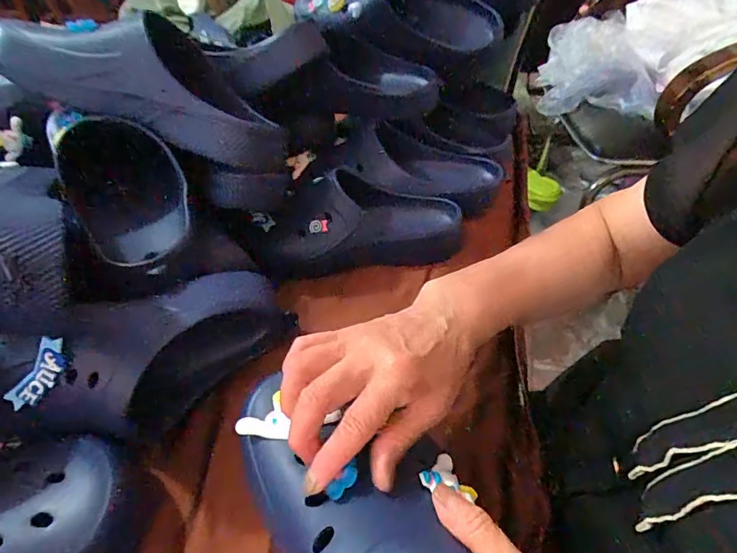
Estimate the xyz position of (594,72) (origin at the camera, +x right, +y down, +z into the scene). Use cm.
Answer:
(53.4, -48.3, 107.9)

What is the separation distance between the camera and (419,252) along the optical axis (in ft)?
1.654

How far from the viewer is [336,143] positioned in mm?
596

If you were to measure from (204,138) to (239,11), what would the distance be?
1.093 metres

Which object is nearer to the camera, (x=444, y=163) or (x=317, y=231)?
(x=317, y=231)

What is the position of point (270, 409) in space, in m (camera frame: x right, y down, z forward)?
(-0.064, 0.087, 0.298)

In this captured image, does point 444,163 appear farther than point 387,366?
Yes

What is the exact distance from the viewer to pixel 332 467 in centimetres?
24.5

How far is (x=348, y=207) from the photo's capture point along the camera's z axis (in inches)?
19.12

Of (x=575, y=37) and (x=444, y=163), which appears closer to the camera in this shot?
(x=444, y=163)

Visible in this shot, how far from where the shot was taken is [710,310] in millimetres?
317

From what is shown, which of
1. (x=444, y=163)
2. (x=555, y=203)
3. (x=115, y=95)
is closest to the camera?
(x=115, y=95)

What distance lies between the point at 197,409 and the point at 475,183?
403mm

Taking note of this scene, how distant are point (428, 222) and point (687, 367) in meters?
0.276

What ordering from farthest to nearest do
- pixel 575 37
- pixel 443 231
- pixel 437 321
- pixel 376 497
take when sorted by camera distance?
1. pixel 575 37
2. pixel 443 231
3. pixel 437 321
4. pixel 376 497

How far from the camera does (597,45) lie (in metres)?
1.053

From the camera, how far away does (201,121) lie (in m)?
0.404

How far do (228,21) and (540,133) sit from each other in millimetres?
983

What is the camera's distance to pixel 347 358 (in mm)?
262

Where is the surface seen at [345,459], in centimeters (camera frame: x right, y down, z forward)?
(-1.2, 9.9, 24.7)

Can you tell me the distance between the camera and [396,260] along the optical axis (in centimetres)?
50.4

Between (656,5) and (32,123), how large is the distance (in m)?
1.275

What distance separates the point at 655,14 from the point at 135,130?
1.159m
